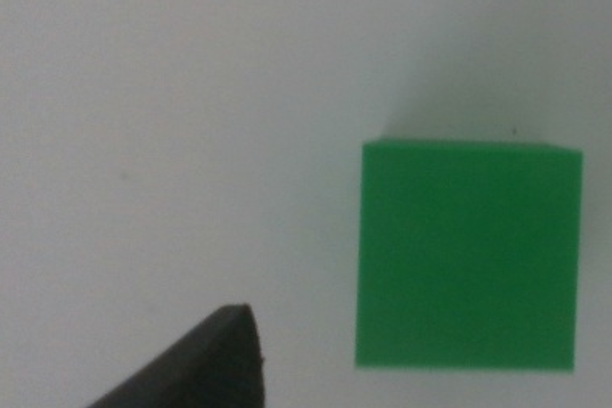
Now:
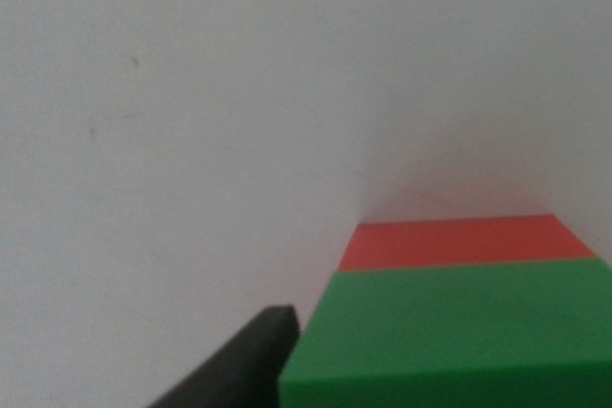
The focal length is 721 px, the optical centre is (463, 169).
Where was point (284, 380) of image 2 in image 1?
on the gripper
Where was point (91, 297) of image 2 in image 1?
out of view
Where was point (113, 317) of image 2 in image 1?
out of view
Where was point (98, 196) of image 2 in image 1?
out of view
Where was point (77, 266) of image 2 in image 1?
out of view
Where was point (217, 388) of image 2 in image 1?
on the gripper
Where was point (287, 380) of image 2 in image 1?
on the gripper
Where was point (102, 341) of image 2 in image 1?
out of view
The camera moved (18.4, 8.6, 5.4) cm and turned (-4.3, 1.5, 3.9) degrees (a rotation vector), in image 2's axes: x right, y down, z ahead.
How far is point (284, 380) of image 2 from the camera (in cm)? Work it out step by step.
Same point in image 1: it moves with the camera, so can't triangulate
Depth ≈ 8.4 cm
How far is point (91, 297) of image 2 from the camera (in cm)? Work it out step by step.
Same point in image 1: out of view, so can't triangulate
Depth ≈ 17.6 cm
